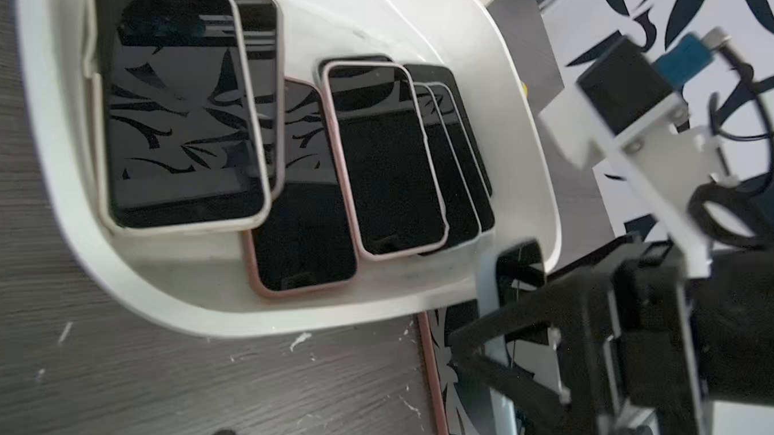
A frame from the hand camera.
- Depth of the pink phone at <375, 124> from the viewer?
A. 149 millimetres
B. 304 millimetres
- B.
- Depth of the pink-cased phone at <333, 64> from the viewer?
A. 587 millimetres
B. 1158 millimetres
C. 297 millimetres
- C.
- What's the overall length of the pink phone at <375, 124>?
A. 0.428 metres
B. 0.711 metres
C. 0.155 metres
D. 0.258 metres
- C.
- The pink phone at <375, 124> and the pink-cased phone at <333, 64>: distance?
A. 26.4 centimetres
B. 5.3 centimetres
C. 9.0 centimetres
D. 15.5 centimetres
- B.
